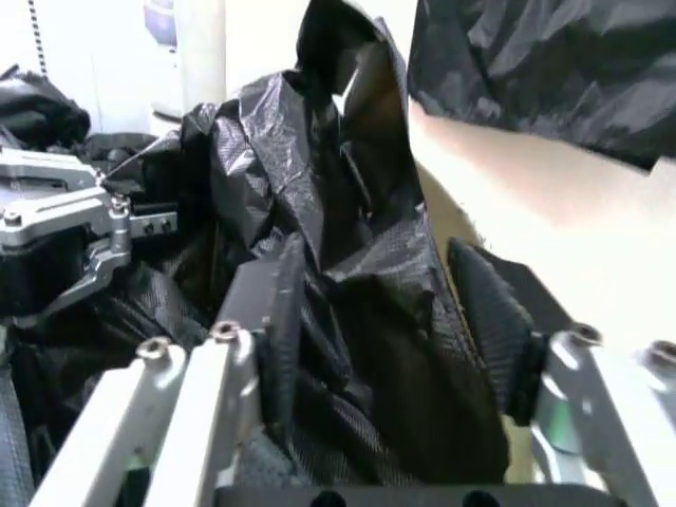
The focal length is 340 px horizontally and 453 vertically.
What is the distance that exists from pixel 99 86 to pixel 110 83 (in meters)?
0.030

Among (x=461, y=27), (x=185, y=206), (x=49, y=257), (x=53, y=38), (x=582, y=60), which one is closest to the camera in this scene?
(x=49, y=257)

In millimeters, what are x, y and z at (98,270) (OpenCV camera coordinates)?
(-119, 6, 173)

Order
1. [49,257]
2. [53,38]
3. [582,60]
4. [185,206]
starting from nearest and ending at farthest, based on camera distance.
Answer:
1. [49,257]
2. [185,206]
3. [582,60]
4. [53,38]

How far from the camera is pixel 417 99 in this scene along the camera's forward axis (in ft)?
1.522

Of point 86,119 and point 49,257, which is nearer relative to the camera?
point 49,257

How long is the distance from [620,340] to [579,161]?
17.0cm

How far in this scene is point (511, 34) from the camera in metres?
0.366

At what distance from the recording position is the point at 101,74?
103.9 centimetres

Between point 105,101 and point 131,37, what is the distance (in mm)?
174

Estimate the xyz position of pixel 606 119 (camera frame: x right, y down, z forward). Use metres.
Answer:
(0.231, -0.087, 0.290)

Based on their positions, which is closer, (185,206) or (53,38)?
(185,206)

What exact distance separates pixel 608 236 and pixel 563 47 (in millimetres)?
187

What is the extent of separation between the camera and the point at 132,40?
3.541 ft

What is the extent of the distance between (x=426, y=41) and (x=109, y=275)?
41.5 centimetres

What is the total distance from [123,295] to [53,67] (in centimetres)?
110.5

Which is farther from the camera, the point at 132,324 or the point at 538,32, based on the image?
the point at 538,32

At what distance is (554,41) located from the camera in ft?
1.056

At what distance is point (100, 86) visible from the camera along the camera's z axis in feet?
3.420

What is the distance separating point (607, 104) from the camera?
0.951 ft

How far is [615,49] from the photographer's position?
11.08 inches

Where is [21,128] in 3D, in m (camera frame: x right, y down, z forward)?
(-0.810, -0.248, 0.886)

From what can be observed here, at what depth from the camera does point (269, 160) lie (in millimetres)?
138
